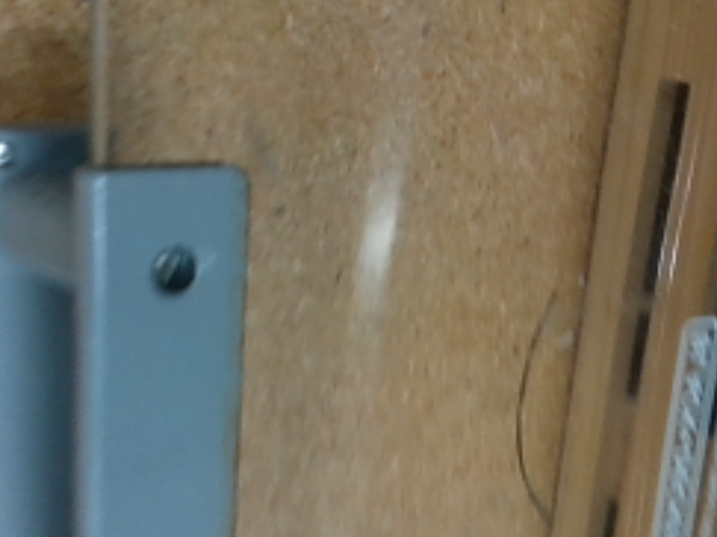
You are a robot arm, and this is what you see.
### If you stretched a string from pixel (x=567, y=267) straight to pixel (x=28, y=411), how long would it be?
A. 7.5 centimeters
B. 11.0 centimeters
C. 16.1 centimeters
C. 16.1 centimeters

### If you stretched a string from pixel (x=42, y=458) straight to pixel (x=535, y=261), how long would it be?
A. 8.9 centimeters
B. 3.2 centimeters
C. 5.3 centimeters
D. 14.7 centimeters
D. 14.7 centimeters

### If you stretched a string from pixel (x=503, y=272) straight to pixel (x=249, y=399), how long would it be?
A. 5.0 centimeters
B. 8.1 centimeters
B. 8.1 centimeters

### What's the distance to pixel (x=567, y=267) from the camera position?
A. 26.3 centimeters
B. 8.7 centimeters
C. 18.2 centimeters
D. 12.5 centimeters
A. 26.3 centimeters

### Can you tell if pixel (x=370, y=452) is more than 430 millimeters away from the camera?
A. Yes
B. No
B. No

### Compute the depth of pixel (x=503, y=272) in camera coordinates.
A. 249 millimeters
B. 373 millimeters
A. 249 millimeters

